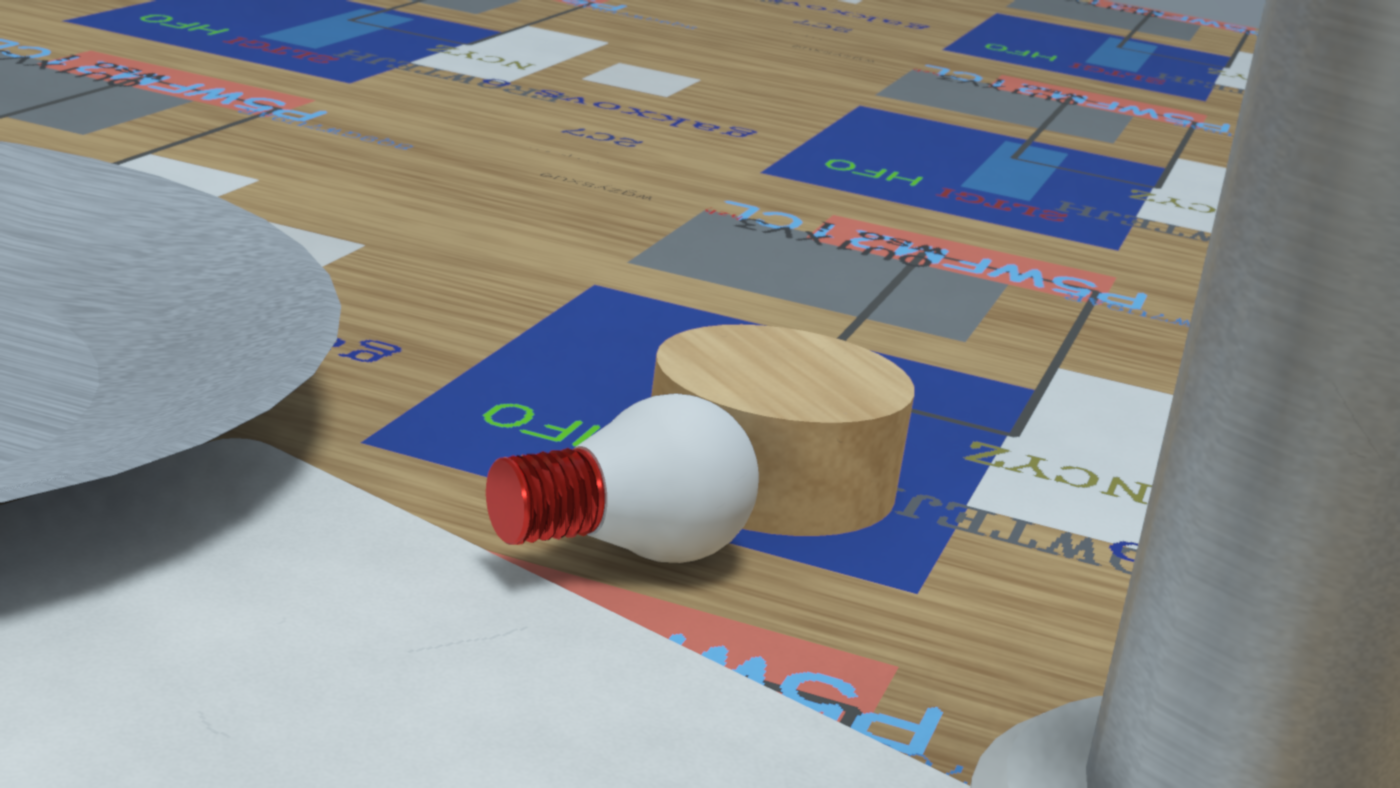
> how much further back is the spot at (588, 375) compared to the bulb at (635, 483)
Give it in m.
0.108 m
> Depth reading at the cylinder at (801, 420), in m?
0.395 m
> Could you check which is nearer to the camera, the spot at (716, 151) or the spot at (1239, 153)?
The spot at (1239, 153)
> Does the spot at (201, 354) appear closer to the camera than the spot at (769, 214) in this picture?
Yes
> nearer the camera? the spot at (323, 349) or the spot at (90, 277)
The spot at (323, 349)
